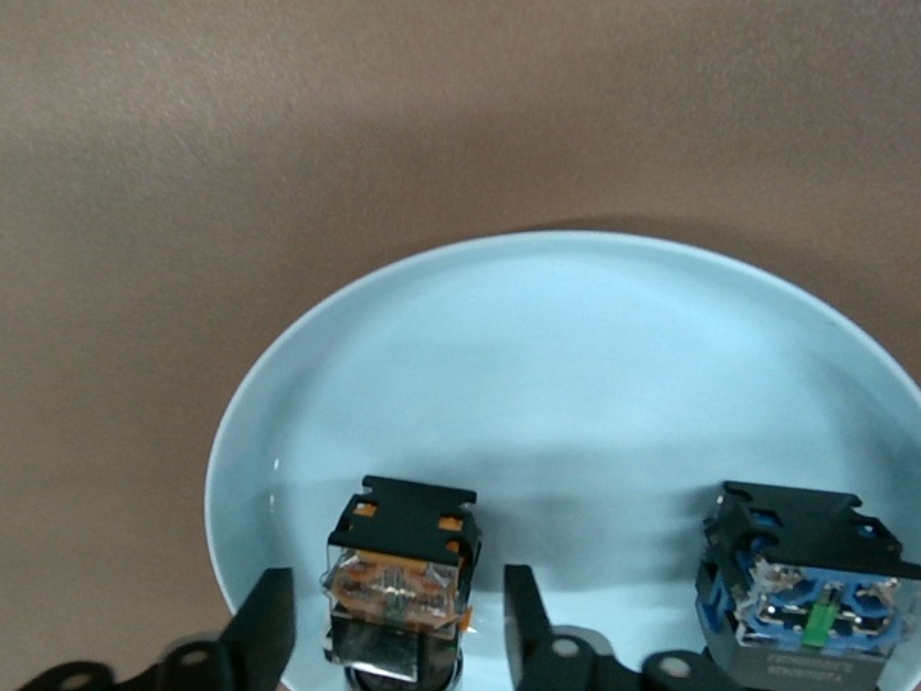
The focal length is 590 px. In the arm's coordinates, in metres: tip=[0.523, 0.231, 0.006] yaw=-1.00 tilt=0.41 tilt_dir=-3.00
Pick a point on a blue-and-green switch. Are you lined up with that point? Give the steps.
Blue-and-green switch: pixel (807, 612)
Going straight down, the gripper lands at: (400, 596)
Error right in the image ~ 0.096 m
Error up in the image ~ 0.023 m, after correcting for the viewing angle (in raw pixels, the point is below the landing spot)
Image right, in the arm's axes = (cos(yaw), sin(yaw)) = (cos(-1.00), sin(-1.00)) = (0.540, -0.841)
Image up, in the arm's axes = (-sin(yaw), cos(yaw)) = (0.841, 0.540)
Move = error right * image right + error up * image up = 0.096 * (0.540, -0.841) + 0.023 * (0.841, 0.540) = (0.071, -0.068) m
Target = tip + move = (0.523, 0.231) + (0.071, -0.068) = (0.594, 0.163) m
Distance to move = sqrt(0.071**2 + (-0.068)**2) = 0.098 m
Lined up (within 0.02 m)? 0.098 >= 0.02, so no
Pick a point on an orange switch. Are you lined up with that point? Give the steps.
Orange switch: pixel (400, 583)
Going straight down, the gripper lands at: (400, 596)
Error right in the image ~ 0.004 m
Error up in the image ~ 0.020 m
Image right, in the arm's axes = (cos(yaw), sin(yaw)) = (cos(-1.00), sin(-1.00)) = (0.540, -0.841)
Image up, in the arm's axes = (-sin(yaw), cos(yaw)) = (0.841, 0.540)
Move = error right * image right + error up * image up = 0.004 * (0.540, -0.841) + 0.020 * (0.841, 0.540) = (0.019, 0.007) m
Target = tip + move = (0.523, 0.231) + (0.019, 0.007) = (0.542, 0.238) m
Distance to move = sqrt(0.019**2 + 0.007**2) = 0.02025 m
Lined up (within 0.02 m)? 0.02025 >= 0.02, so no
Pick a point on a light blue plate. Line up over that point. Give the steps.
Light blue plate: pixel (586, 368)
Going straight down, the gripper lands at: (400, 596)
Error right in the image ~ 0.045 m
Error up in the image ~ 0.066 m
Image right, in the arm's axes = (cos(yaw), sin(yaw)) = (cos(-1.00), sin(-1.00)) = (0.540, -0.841)
Image up, in the arm's axes = (-sin(yaw), cos(yaw)) = (0.841, 0.540)
Move = error right * image right + error up * image up = 0.045 * (0.540, -0.841) + 0.066 * (0.841, 0.540) = (0.080, -0.002) m
Target = tip + move = (0.523, 0.231) + (0.080, -0.002) = (0.603, 0.229) m
Distance to move = sqrt(0.080**2 + (-0.002)**2) = 0.080 m
Lined up already (within 0.02 m)? 0.080 >= 0.02, so no
